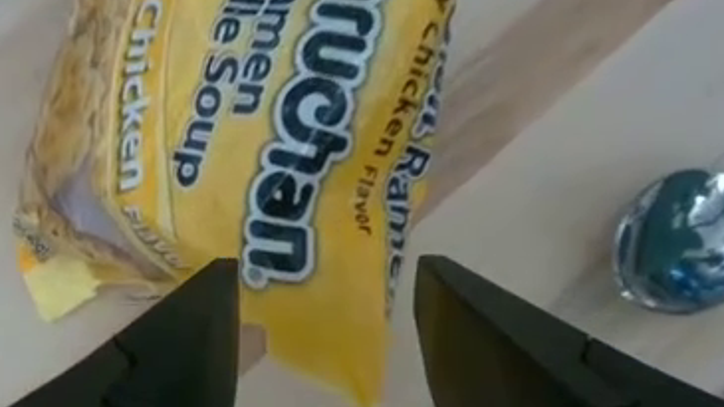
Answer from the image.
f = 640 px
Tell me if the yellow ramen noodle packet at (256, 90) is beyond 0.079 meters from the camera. Yes
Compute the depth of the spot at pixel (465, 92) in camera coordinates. 0.205 meters
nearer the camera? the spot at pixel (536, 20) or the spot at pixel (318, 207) The spot at pixel (318, 207)
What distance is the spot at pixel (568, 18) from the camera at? 0.211 meters
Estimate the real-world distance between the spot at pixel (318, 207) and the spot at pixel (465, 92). 0.099 meters
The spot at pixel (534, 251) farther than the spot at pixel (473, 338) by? 0.117 meters
